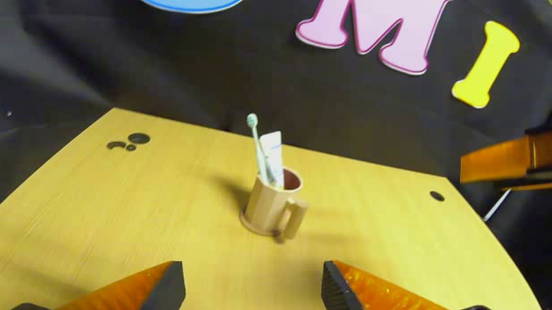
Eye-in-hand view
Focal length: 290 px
If I drew a straight line from the spot at pixel (115, 208) to the wooden counter at pixel (133, 208), how long would it be in centimeters? Round it. Leave out the unit.
3
Find the depth of the spot at pixel (60, 161). Answer in centimeters. Round it. Leave out the unit.
47
How far is the spot at pixel (60, 161) to the spot at pixel (169, 214) in centimeters? Round it. Leave out the unit.
28
Compute the depth of the spot at pixel (286, 289) in camera coordinates. Answer in centimeters. Round it. Leave out the unit.
38
